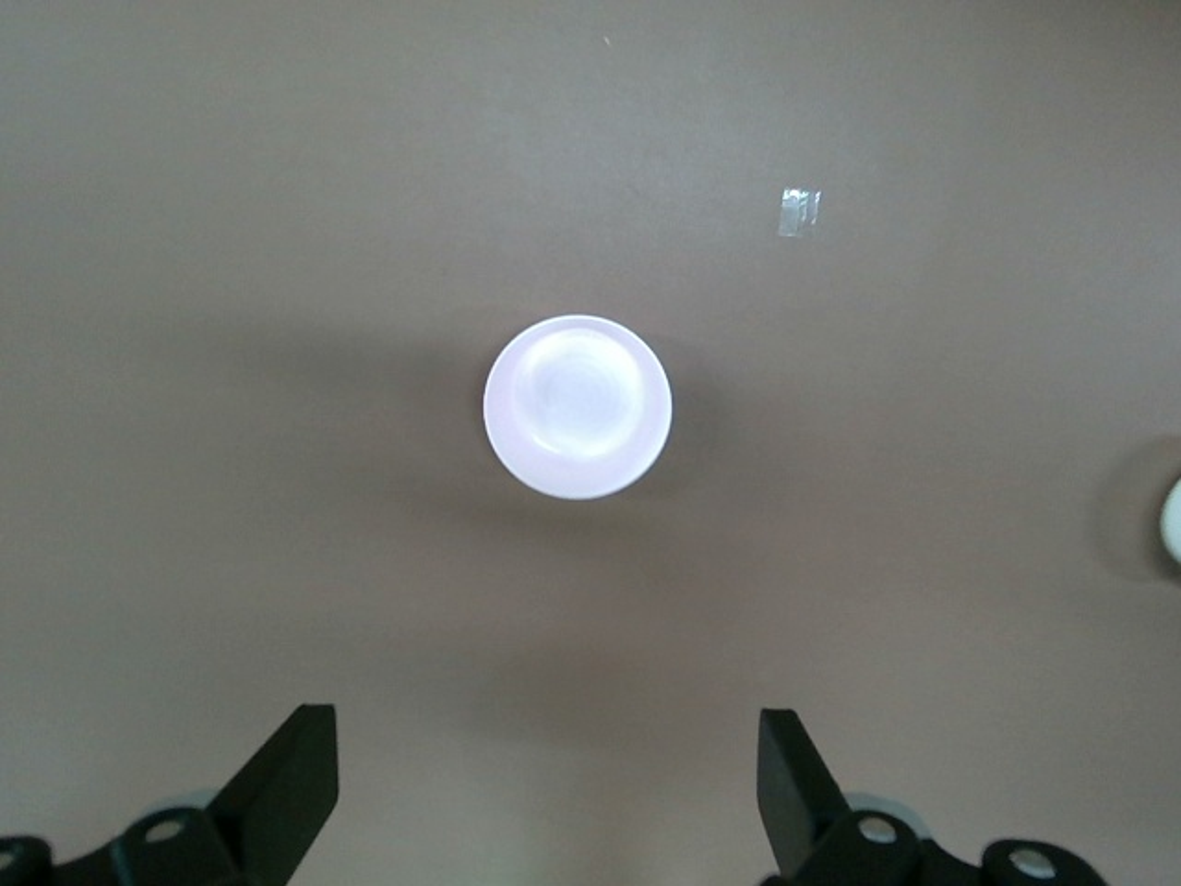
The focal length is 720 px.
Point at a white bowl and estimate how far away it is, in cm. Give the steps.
Pixel: (576, 395)
Endpoints: (484, 407), (670, 407)
Size in pixels = 670 - 484 = 186 px
Real size: about 12.2 cm
Distance from the camera = focal length * real size / size in pixels = 720 * 12.2 / 186 = 47.2 cm
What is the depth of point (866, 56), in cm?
44.7
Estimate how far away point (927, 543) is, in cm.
54.0
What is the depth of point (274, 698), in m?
0.554
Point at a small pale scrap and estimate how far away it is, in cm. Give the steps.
Pixel: (801, 203)
Endpoints: (797, 235), (802, 190)
Size in pixels = sqrt((802 - 797)^2 + (235 - 190)^2) = 45 px
Real size: about 2.9 cm
Distance from the camera = focal length * real size / size in pixels = 720 * 2.9 / 45 = 46.4 cm
